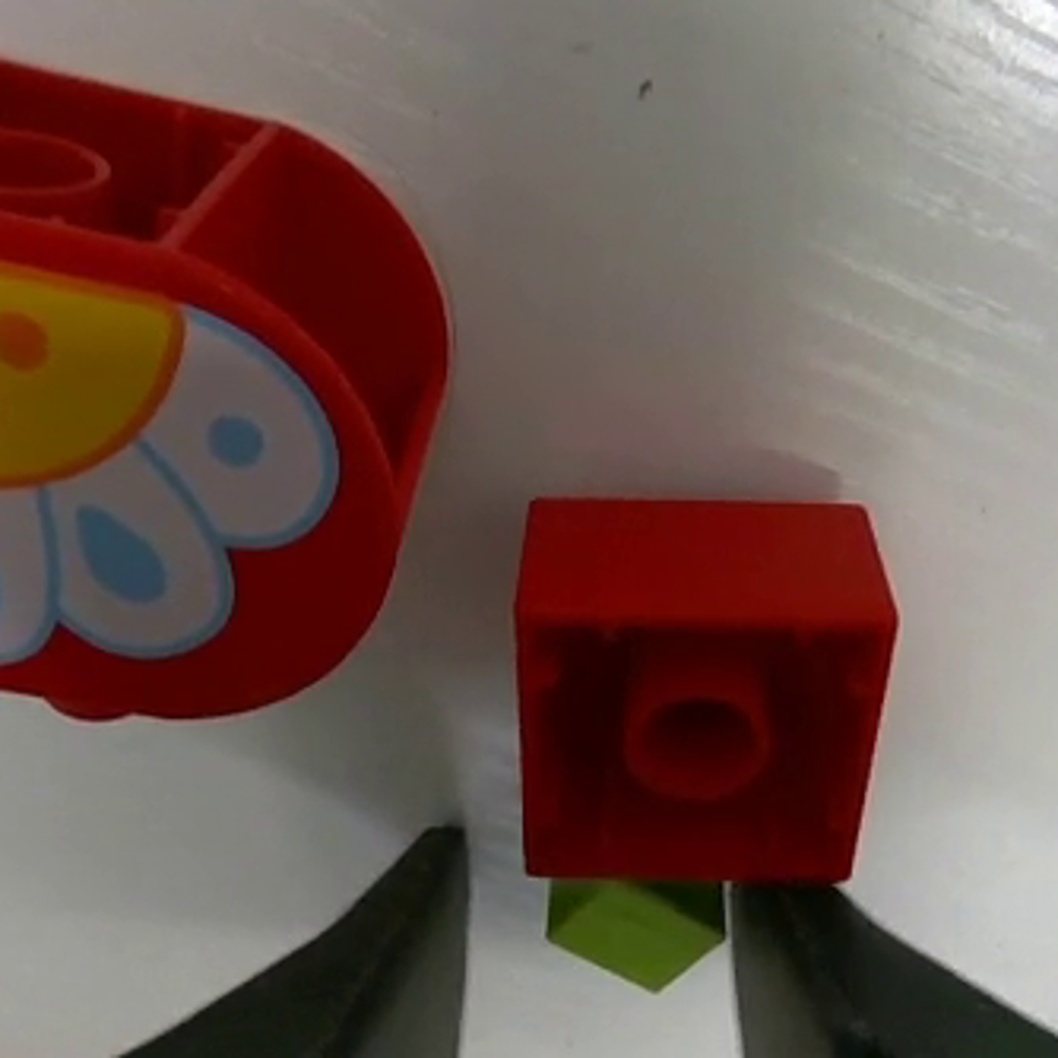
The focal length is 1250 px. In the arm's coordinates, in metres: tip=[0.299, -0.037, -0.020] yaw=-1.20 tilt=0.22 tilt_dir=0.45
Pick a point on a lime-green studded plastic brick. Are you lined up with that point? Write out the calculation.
Lime-green studded plastic brick: at (644, 936)
Where the gripper would land: (598, 848)
Error right in the picture ~ 0.006 m
Error up in the picture ~ -0.002 m
Picture right, in the arm's axes = (cos(yaw), sin(yaw)) = (cos(-1.20), sin(-1.20)) = (0.362, -0.932)
Picture up, in the arm's axes = (-sin(yaw), cos(yaw)) = (0.932, 0.362)
Move = error right * picture right + error up * picture up = 0.006 * (0.362, -0.932) + (-0.002) * (0.932, 0.362) = (0.000, -0.006) m
New position = tip + move = (0.299, -0.037) + (0.000, -0.006) = (0.299, -0.043) m
Length of the move = sqrt(0.000**2 + (-0.006)**2) = 0.006 m
Lined up (within 0.02 m)? 0.006 < 0.02, so yes
